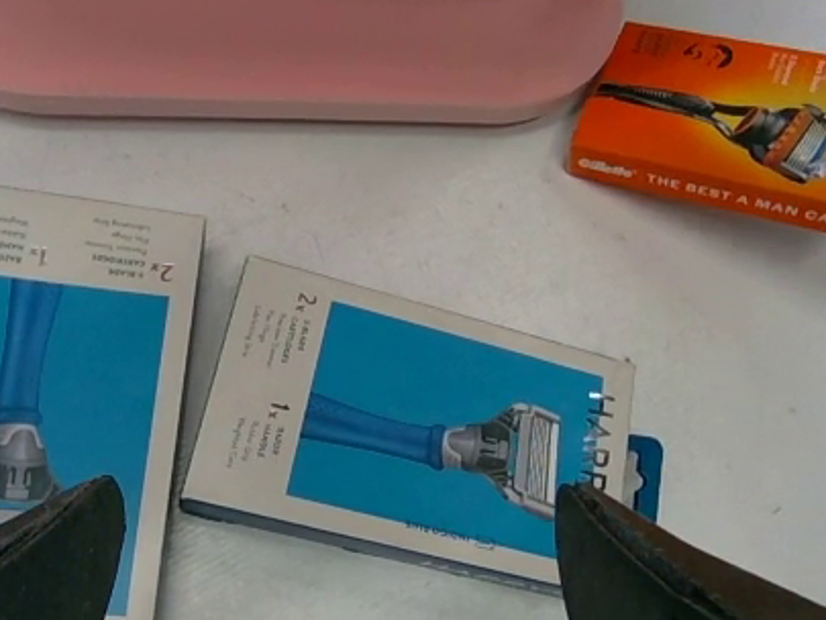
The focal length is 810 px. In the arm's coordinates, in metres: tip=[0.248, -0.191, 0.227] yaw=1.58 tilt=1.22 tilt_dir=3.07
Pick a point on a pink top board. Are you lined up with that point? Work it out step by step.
Pink top board: pixel (225, 11)
Going straight down, the gripper lands at: (254, 594)
Error right in the picture ~ -0.032 m
Error up in the picture ~ 0.276 m
Picture right, in the arm's axes = (cos(yaw), sin(yaw)) = (cos(1.58), sin(1.58)) = (-0.009, 1.000)
Picture up, in the arm's axes = (-sin(yaw), cos(yaw)) = (-1.000, -0.009)
Move = error right * picture right + error up * picture up = -0.032 * (-0.009, 1.000) + 0.276 * (-1.000, -0.009) = (-0.276, -0.034) m
Target = tip + move = (0.248, -0.191) + (-0.276, -0.034) = (-0.028, -0.225) m
Length of the move = sqrt((-0.276)**2 + (-0.034)**2) = 0.278 m
Lined up (within 0.02 m)? 0.278 >= 0.02, so no
